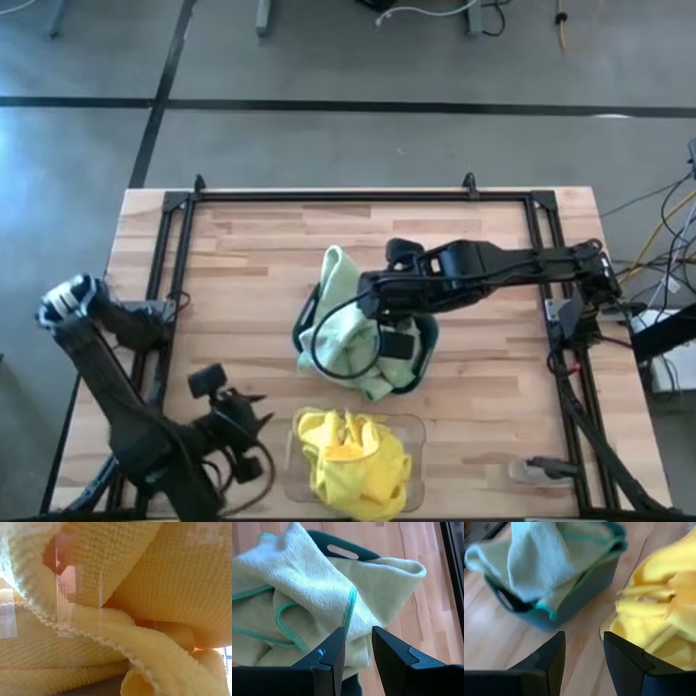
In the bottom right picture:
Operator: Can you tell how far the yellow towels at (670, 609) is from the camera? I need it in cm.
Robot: About 19.4 centimeters from the camera.
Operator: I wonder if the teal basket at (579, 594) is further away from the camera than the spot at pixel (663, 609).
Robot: Yes
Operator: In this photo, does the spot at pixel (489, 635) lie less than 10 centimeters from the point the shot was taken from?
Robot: No
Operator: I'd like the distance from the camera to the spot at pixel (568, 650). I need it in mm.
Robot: Somewhere near 322 millimeters.
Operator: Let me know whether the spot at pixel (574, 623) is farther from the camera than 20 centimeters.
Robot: Yes
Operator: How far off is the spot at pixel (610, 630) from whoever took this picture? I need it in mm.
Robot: 252 millimeters, roughly.
